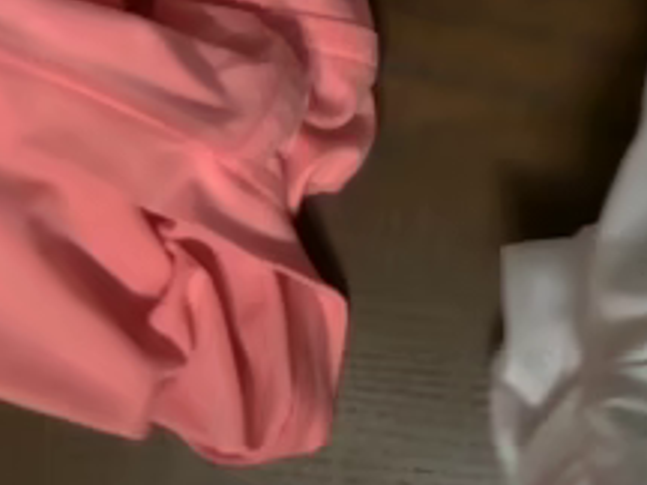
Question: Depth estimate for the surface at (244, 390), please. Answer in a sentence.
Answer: Looking through the camera, the surface at (244, 390) is about 25.0 centimetres away.

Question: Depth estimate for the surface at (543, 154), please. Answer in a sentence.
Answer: Looking through the camera, the surface at (543, 154) is about 24.7 centimetres away.

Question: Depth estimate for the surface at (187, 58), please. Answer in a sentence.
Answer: Looking through the camera, the surface at (187, 58) is about 21.5 centimetres away.

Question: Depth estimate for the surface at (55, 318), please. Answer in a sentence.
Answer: Looking through the camera, the surface at (55, 318) is about 23.4 centimetres away.

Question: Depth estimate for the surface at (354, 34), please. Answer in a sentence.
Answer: Looking through the camera, the surface at (354, 34) is about 23.2 centimetres away.

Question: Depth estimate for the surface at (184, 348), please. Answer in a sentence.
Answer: Looking through the camera, the surface at (184, 348) is about 24.8 centimetres away.

